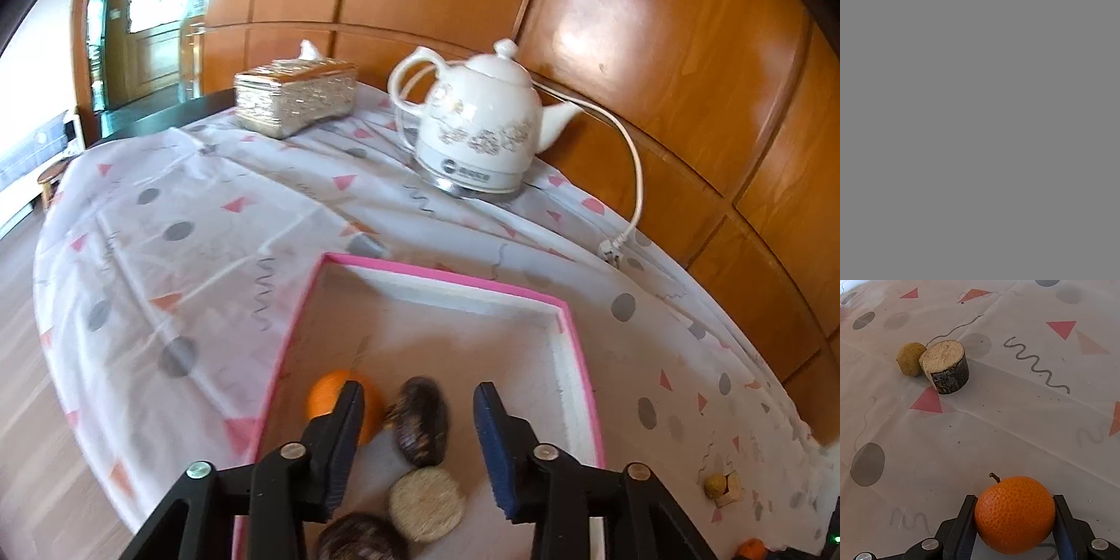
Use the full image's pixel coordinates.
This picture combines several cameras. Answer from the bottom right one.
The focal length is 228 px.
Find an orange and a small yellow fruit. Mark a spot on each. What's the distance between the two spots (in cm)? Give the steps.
Orange: at (1015, 514), depth ≈ 9.3 cm
Small yellow fruit: at (910, 358), depth ≈ 14.7 cm
Offset across the image ≈ 11.8 cm
Depth offset = 14.7 − 9.3 = 5.4 cm
Distance = √(offset across the image² + depth offset²) = √(11.8² + 5.4²) = 13.0 cm
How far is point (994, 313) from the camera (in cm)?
18.8
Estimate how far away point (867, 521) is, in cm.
12.0
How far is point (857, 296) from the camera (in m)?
0.234
